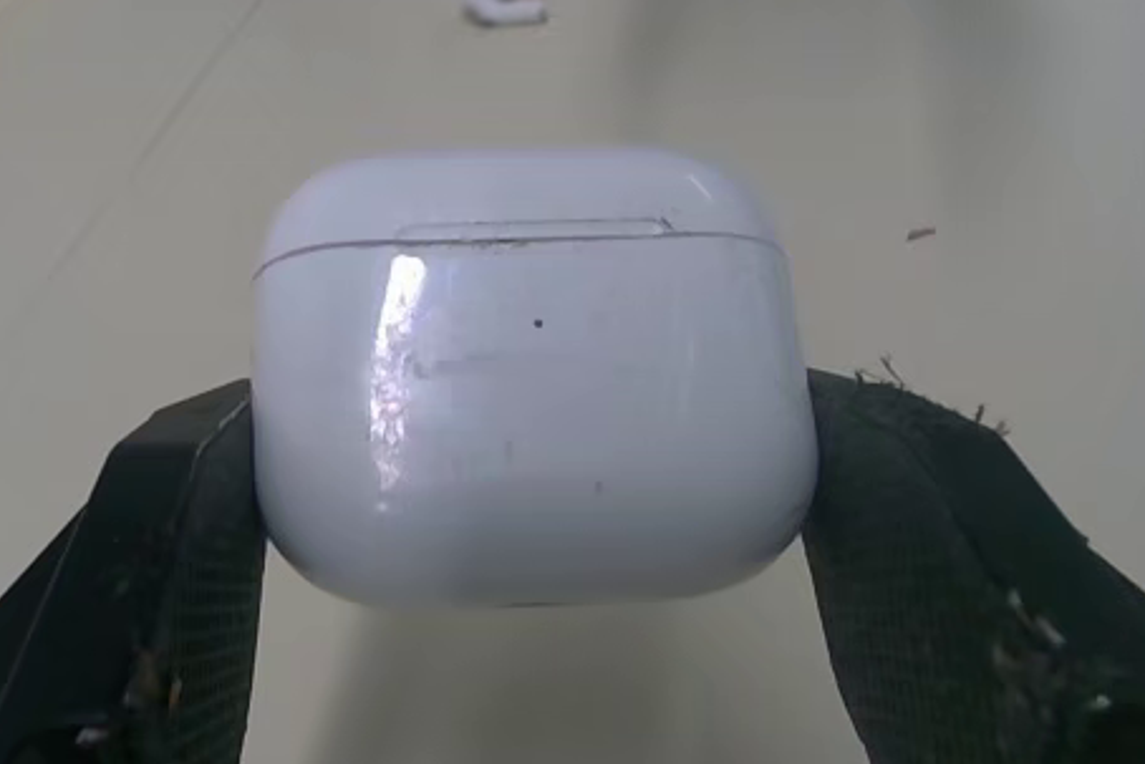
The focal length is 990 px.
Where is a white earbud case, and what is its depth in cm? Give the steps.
Location: (533, 394)
Edge pixels: (252, 386), (802, 370)
Apparent size = sqrt((802 - 252)**2 + (386 - 370)**2) = 550 px
Physical size ~ 4.9 cm
Distance = focal length * physical size / apparent size = 990 * 4.9 / 550 = 8.8 cm
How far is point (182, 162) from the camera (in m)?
0.308
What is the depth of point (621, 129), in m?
0.260
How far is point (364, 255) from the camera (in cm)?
8.8
